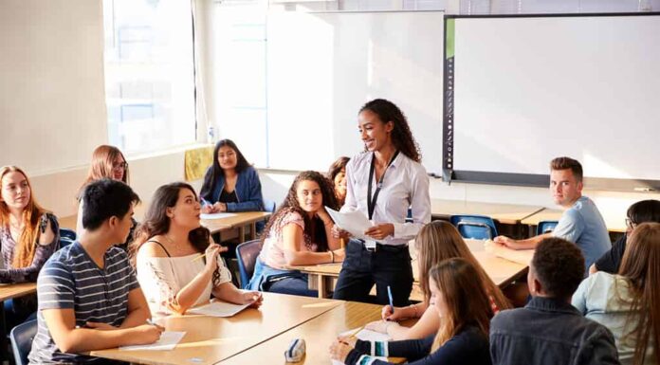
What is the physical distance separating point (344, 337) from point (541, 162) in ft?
15.0

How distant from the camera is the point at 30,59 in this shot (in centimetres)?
721

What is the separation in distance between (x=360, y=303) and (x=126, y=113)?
15.2 ft

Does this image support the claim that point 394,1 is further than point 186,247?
Yes

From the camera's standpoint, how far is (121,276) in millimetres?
4059

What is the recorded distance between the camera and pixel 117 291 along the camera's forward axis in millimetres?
4016

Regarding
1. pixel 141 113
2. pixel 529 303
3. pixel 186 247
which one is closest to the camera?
pixel 529 303

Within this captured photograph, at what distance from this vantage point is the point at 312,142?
29.9ft

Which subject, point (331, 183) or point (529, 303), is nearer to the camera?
point (529, 303)

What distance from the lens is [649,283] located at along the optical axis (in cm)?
359

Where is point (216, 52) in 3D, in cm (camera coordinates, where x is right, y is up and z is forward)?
(-118, 135, 948)

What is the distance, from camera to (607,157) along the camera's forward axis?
26.0 ft

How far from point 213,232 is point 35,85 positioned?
185 cm

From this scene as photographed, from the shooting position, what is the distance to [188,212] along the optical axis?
4621 millimetres

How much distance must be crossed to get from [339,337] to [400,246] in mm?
971

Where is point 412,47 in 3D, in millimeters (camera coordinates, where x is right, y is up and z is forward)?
(766, 1243, 8438)

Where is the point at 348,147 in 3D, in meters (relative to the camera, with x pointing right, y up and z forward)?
(0.18, 0.34, 8.92)

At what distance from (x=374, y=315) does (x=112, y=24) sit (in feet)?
16.2

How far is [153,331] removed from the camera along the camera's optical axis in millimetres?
3953

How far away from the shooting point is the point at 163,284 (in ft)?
14.7

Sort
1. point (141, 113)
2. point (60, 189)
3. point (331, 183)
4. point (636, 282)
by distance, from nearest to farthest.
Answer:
1. point (636, 282)
2. point (331, 183)
3. point (60, 189)
4. point (141, 113)

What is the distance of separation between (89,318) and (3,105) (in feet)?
12.0

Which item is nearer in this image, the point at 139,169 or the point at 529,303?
the point at 529,303
